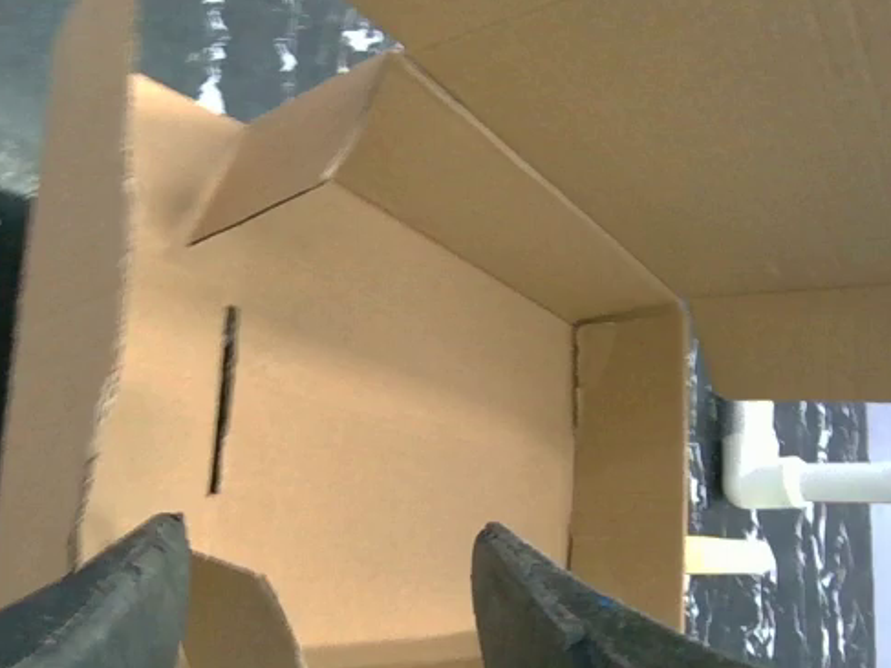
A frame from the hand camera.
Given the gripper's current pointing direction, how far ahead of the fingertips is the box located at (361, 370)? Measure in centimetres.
14.4
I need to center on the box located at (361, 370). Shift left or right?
right
